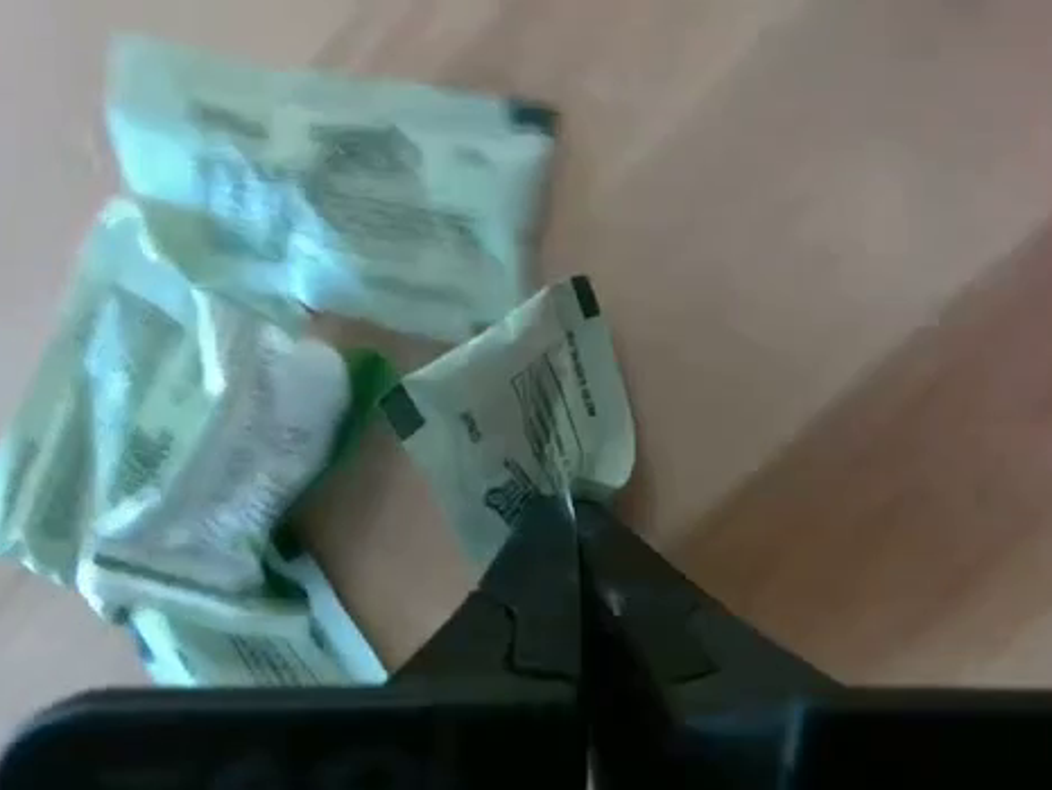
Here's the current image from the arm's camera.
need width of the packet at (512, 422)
3.2 centimeters.
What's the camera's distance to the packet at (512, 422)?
10.8 centimeters.
